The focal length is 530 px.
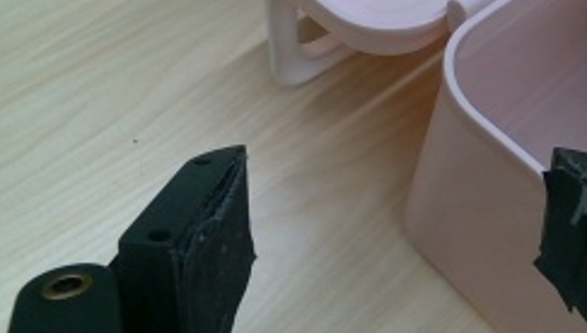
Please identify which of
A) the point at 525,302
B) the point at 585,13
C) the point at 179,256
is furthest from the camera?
the point at 585,13

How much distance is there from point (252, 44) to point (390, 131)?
4.02 inches

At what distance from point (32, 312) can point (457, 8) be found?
14.7 centimetres

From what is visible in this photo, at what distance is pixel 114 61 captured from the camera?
32.3 centimetres

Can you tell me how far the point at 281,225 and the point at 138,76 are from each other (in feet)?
0.417

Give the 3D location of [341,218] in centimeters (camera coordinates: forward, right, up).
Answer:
(27.0, 2.6, -2.7)

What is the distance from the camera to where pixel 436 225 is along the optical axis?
0.718 ft

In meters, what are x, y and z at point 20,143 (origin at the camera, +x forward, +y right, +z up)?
(0.299, -0.145, 0.013)

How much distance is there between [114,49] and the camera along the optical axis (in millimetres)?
328

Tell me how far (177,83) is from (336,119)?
0.313 ft

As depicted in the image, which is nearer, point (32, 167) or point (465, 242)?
point (465, 242)

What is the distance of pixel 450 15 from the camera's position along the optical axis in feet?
0.562

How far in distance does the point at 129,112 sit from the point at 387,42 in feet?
0.575

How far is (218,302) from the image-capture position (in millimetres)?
83

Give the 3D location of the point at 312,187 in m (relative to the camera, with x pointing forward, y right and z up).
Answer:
(0.279, 0.011, -0.011)

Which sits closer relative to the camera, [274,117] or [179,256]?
[179,256]

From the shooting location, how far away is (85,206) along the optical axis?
0.917ft

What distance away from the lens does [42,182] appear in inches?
11.30

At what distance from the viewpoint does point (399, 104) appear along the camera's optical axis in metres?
0.301

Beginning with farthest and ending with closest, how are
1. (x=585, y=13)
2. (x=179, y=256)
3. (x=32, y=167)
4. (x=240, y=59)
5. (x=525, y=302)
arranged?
1. (x=240, y=59)
2. (x=32, y=167)
3. (x=585, y=13)
4. (x=525, y=302)
5. (x=179, y=256)

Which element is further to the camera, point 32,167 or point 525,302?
point 32,167

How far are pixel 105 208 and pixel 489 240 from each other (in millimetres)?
190

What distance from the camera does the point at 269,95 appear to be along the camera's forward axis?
1.009 ft
